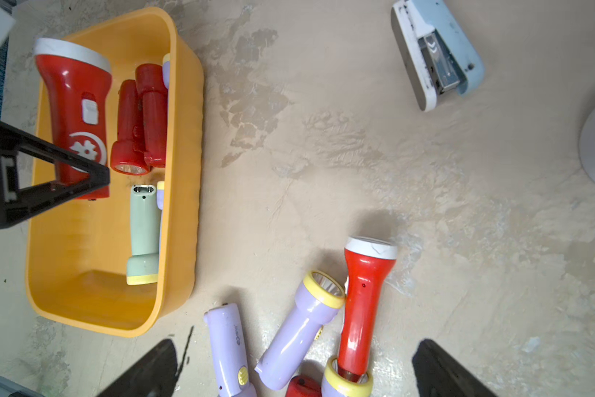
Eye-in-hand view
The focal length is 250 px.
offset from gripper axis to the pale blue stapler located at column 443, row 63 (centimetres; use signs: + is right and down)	+13, -11
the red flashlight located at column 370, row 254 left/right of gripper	right
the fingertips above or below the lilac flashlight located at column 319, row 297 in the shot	below
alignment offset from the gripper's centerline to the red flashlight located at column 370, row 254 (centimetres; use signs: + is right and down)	+6, +4
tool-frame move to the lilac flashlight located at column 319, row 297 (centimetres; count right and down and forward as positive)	+2, +8, +12
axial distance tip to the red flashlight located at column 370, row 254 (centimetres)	12
